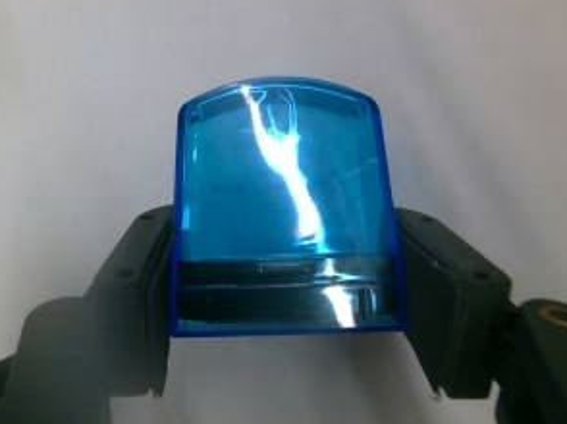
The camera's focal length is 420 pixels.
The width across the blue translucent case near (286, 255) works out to 4.4 centimeters.
